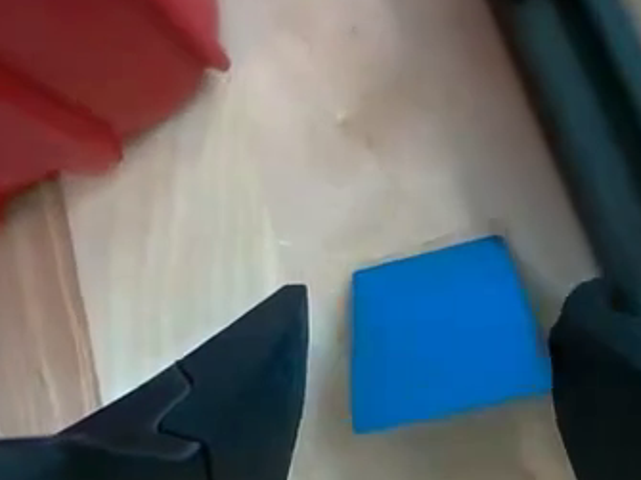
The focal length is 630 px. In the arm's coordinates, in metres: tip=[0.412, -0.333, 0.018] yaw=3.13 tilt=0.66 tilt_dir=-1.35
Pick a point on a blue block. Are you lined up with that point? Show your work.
Blue block: at (439, 333)
Spot straight below the gripper: (439, 318)
Gap right in the image ≈ 0.000 m
Gap up in the image ≈ -0.003 m
Image right, in the arm's axes = (cos(yaw), sin(yaw)) = (cos(3.13), sin(3.13)) = (-1.000, 0.012)
Image up, in the arm's axes = (-sin(yaw), cos(yaw)) = (-0.012, -1.000)
Move = gap right · image right + gap up · image up = 0.000 · (-1.000, 0.012) + (-0.003) · (-0.012, -1.000) = (0.000, 0.003) m
Goal = tip + move = (0.412, -0.333) + (0.000, 0.003) = (0.412, -0.330) m
Length of the move = √(0.000² + 0.003²) = 0.003 m
Lined up (within 0.02 m)? 0.003 < 0.02, so yes
